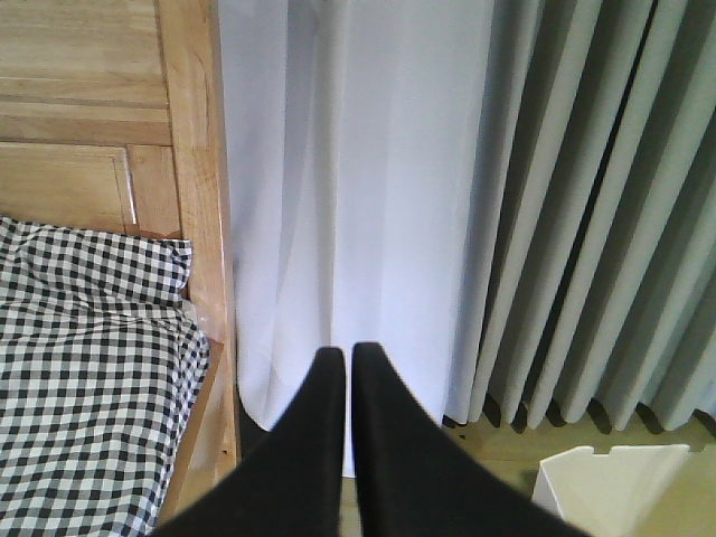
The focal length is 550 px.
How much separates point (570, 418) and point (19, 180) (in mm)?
1248

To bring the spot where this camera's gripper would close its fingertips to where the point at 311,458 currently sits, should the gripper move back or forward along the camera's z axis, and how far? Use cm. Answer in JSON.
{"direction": "back", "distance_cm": 4.4}

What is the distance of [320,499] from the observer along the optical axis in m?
0.066

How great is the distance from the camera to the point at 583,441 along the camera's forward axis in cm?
134.5

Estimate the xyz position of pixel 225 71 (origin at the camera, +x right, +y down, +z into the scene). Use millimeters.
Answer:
(-184, -268, 851)

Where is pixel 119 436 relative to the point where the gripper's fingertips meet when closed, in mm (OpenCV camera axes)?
(-250, 180, 495)

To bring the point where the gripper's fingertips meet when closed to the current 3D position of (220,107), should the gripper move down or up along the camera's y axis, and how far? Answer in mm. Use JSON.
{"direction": "up", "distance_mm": 224}

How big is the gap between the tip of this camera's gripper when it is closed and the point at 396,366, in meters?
0.950

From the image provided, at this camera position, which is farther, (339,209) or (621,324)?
(621,324)

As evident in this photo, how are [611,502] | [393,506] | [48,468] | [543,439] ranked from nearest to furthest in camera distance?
[393,506]
[48,468]
[611,502]
[543,439]

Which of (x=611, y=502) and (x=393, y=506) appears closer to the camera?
(x=393, y=506)

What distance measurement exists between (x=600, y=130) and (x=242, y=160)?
595 mm

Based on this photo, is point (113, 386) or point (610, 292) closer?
point (113, 386)

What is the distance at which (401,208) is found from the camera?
93.6 cm

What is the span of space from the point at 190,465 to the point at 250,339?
0.297 m

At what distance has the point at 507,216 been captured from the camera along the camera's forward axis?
3.285 feet

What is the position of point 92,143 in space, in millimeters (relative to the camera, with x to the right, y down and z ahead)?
(-358, -145, 787)

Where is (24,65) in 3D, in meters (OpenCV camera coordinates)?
(-0.424, -0.238, 0.735)

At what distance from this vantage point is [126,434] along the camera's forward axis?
0.619 m

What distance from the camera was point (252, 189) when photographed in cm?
93.5

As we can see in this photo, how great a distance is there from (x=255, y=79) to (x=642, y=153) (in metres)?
0.694

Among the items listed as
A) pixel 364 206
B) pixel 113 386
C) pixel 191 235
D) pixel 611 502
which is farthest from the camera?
pixel 611 502

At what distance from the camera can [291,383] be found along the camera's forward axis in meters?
1.024

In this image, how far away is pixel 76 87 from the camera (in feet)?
2.461

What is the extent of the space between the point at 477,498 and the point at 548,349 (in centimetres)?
124.6

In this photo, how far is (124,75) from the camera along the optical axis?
742 millimetres

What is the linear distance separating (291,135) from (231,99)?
4.42 inches
